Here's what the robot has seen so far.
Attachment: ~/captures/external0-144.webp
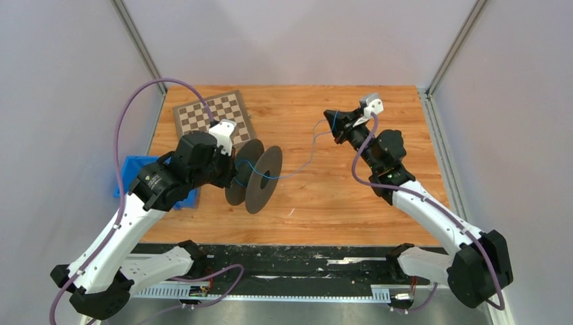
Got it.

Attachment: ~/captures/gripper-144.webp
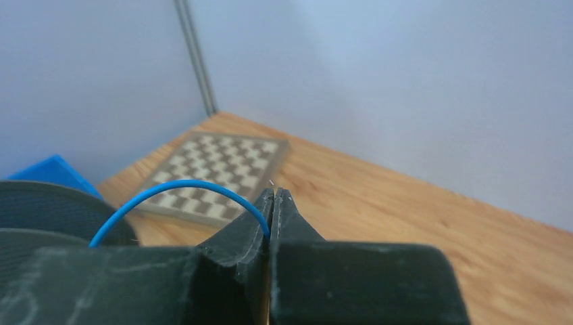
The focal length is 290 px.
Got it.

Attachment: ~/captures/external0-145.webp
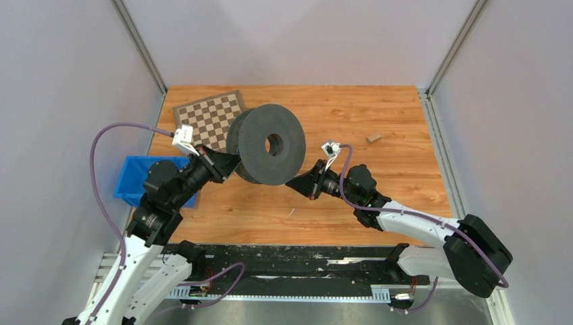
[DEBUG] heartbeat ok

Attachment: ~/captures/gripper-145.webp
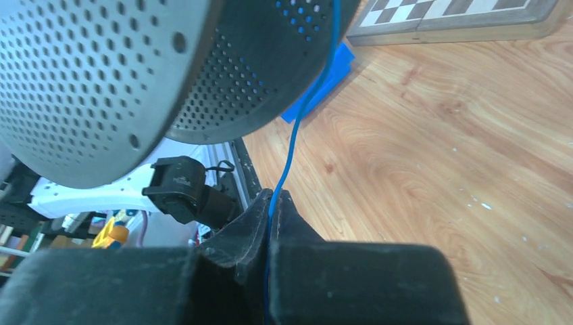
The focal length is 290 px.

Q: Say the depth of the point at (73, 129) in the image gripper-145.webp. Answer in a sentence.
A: The point at (73, 129) in the image gripper-145.webp has a depth from the camera of 8.8 centimetres.
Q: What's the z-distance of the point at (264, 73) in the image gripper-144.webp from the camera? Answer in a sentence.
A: The distance between the lens and the point at (264, 73) in the image gripper-144.webp is 73.0 centimetres.
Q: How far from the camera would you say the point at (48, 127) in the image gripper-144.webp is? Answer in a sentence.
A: The point at (48, 127) in the image gripper-144.webp has a depth from the camera of 62.0 centimetres.
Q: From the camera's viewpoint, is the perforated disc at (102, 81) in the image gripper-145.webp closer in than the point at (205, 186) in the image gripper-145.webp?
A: yep
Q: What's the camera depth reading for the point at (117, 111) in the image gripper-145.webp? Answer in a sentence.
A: In camera coordinates, the point at (117, 111) in the image gripper-145.webp has a depth of 7.3 centimetres.
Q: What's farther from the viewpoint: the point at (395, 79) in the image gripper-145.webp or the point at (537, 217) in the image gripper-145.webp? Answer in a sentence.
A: Between the point at (537, 217) in the image gripper-145.webp and the point at (395, 79) in the image gripper-145.webp, the one that lies farther from the camera is the point at (395, 79) in the image gripper-145.webp.
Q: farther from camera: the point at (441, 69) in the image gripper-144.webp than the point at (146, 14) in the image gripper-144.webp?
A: nope
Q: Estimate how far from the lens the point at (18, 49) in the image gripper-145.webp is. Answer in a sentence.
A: Relative to the camera, the point at (18, 49) in the image gripper-145.webp sits at a depth of 9.0 centimetres.
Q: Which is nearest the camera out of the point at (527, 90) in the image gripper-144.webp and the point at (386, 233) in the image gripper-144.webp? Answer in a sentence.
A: Weighing the point at (527, 90) in the image gripper-144.webp against the point at (386, 233) in the image gripper-144.webp for camera distance, the nearer is the point at (527, 90) in the image gripper-144.webp.
